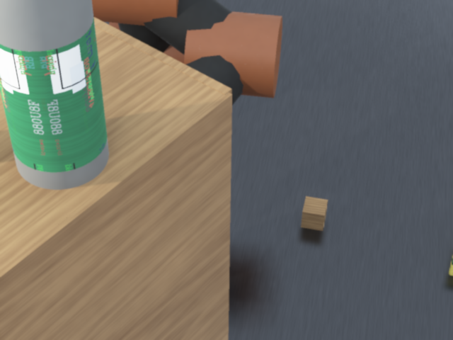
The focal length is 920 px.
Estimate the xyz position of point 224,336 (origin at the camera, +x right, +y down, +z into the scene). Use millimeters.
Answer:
(-2, 149, 818)

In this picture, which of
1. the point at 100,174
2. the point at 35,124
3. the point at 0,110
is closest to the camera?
the point at 35,124

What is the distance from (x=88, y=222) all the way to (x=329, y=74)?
0.972 meters

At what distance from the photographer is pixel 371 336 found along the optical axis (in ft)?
3.658

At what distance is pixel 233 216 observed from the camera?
1255 mm

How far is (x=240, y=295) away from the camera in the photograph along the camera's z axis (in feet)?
3.799

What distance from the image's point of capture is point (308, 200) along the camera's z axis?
1236mm

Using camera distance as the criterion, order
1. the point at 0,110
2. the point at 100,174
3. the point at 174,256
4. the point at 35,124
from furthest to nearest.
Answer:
the point at 174,256 > the point at 0,110 > the point at 100,174 > the point at 35,124

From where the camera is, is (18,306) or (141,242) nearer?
(18,306)

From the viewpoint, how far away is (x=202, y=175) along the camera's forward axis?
2.119 feet

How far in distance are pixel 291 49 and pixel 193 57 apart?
1.501 feet

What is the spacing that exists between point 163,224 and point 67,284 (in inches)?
3.54

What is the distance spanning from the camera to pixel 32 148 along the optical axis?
539mm

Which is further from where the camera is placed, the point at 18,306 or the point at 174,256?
the point at 174,256

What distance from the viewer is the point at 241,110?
1.413m

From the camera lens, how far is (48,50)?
0.488 m

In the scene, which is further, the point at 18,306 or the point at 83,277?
the point at 83,277

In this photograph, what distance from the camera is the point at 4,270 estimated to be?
1.691 ft

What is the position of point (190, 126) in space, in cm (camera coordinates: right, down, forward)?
(-2.4, -2.9, 60.3)

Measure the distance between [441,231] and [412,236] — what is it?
41 millimetres

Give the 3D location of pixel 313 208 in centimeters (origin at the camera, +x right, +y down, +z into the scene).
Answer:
(11.7, 5.2, 122.5)

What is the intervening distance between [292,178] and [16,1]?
0.866 metres

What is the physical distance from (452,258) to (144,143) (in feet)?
2.249
